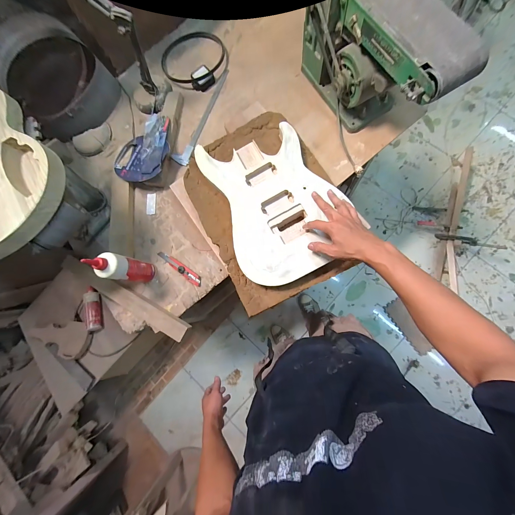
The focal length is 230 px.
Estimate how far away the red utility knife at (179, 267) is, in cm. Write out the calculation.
Edge pixels: (159, 252), (201, 284)
Real size parallel to the image plane: about 16.9 cm
Size in the image = sqrt((201 - 159)^2 + (284 - 252)^2) = 53 px
Depth = focal length * real size / size in the image = 230 * 16.9 / 53 = 73.3 cm
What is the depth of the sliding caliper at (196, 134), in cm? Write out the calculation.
Edge pixels: (228, 71), (173, 160)
Real size parallel to the image plane: about 37.4 cm
Size in the image = sqrt((228 - 173)^2 + (160 - 71)^2) = 105 px
Depth = focal length * real size / size in the image = 230 * 37.4 / 105 = 81.9 cm
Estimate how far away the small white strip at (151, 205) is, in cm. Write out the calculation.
Edge pixels: (151, 193), (151, 215)
Real size parallel to the image plane: about 7.5 cm
Size in the image = 215 - 193 = 22 px
Depth = focal length * real size / size in the image = 230 * 7.5 / 22 = 78.4 cm
